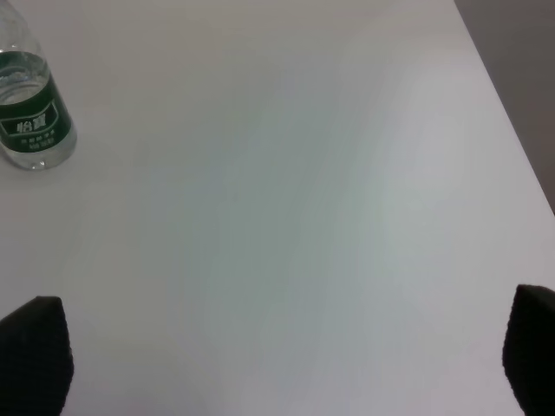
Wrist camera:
claw tip to the bottle seen at [32, 113] distance (centimetres): 33.7
